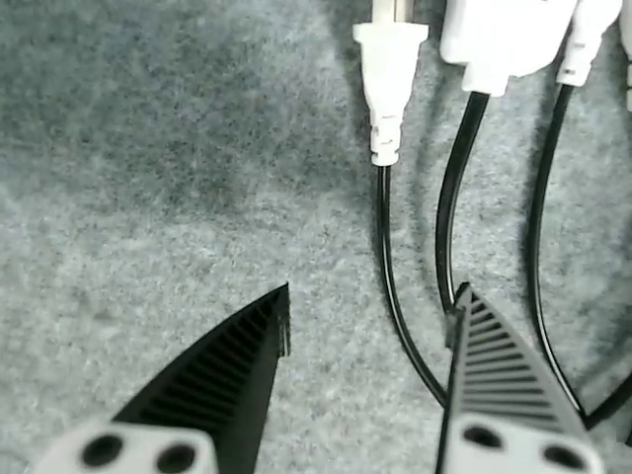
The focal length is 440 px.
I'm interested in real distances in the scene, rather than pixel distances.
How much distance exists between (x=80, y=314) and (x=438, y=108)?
13.5cm

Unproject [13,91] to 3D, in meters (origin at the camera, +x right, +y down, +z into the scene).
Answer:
(-0.090, -0.043, 0.132)

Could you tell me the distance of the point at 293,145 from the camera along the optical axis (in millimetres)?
139

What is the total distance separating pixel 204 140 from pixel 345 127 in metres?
0.04

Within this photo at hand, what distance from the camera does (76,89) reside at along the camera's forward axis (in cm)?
13.3

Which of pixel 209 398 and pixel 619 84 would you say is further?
pixel 619 84

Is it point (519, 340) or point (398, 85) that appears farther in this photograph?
point (398, 85)

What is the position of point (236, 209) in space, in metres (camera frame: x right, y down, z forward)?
(-0.025, -0.009, 0.143)

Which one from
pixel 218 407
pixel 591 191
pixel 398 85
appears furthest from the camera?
pixel 591 191

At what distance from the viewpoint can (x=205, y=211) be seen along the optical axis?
5.64 inches

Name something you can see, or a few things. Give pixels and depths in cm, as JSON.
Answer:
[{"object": "white outlet block", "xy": [505, 36], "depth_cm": 11.6}, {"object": "white two-prong plug", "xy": [389, 70], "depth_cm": 12.0}]

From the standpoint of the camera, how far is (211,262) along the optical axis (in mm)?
147

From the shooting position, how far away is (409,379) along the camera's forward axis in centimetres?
16.0

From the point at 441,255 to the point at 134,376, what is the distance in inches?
4.46

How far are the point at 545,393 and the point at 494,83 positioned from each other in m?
0.08

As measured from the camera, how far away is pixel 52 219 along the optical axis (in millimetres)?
142

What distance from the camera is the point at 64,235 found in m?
0.14

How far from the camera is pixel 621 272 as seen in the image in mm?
152
